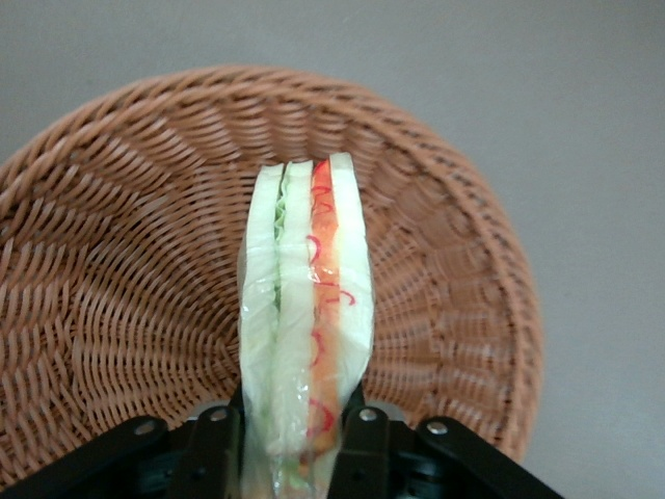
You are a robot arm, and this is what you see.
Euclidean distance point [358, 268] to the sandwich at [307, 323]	2.8 centimetres
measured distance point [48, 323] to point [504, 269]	24.2 centimetres
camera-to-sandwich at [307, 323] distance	13.8 centimetres
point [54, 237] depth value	20.2 centimetres
